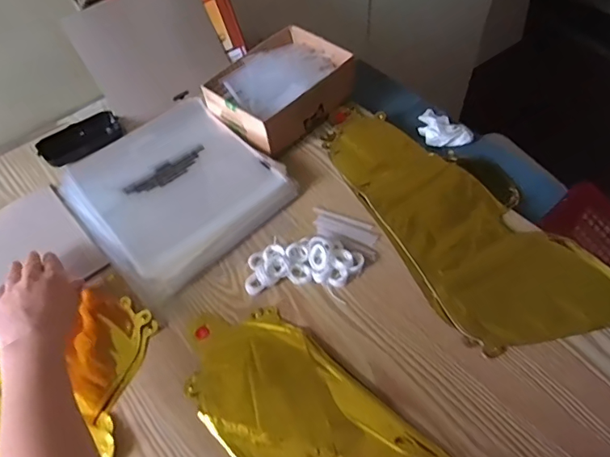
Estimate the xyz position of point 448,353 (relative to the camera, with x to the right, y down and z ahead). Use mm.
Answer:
(152, 132, 487)

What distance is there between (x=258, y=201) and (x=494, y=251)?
0.29 meters

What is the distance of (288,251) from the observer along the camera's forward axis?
1.820 feet

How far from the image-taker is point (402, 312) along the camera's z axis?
0.52 meters

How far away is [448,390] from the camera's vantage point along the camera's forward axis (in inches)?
18.32

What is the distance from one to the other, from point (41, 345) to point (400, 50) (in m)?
1.57

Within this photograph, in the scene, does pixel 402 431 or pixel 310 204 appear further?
pixel 310 204

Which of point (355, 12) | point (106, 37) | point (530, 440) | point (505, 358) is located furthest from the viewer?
point (355, 12)

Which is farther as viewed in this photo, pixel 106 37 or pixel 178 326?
pixel 106 37

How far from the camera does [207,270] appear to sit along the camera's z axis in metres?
0.56

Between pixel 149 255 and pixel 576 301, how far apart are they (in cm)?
48.9

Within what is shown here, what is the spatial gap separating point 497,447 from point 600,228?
2.424 feet

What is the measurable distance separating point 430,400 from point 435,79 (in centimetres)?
144.8

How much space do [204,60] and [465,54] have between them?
1132mm

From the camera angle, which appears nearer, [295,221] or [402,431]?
[402,431]

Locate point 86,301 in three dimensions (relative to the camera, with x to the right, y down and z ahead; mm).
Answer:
(-251, 84, 549)

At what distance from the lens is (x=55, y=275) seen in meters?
0.49

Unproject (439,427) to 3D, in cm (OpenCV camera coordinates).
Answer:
(13.0, 19.3, 44.6)

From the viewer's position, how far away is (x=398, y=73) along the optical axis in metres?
1.71

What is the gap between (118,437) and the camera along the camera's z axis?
46.0cm

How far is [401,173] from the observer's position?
2.020 feet

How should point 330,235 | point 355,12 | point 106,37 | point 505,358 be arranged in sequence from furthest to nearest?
point 355,12, point 106,37, point 330,235, point 505,358

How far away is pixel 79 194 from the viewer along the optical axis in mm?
598
